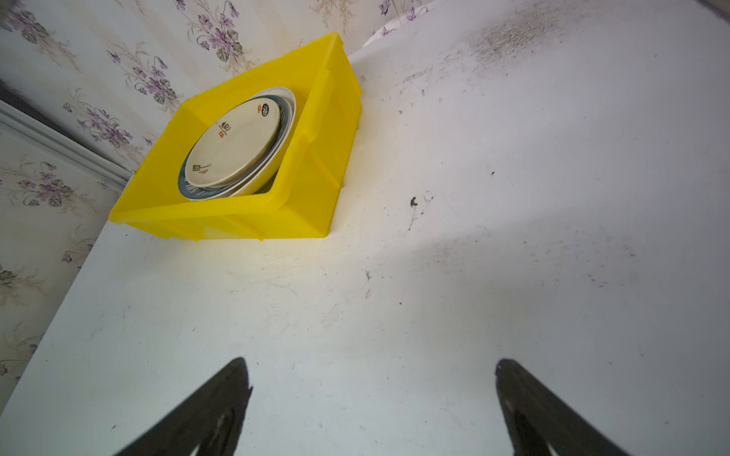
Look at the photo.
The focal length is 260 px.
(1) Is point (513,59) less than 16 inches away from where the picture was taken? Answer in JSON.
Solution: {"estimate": true}
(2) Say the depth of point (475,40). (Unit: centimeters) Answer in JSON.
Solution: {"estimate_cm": 35.5}
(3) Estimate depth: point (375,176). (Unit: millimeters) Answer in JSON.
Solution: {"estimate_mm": 321}
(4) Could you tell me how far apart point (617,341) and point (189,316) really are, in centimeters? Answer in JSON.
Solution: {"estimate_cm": 45.4}
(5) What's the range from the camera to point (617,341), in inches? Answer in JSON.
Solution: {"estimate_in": 6.5}
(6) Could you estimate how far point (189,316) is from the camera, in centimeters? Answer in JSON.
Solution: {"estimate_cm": 35.3}
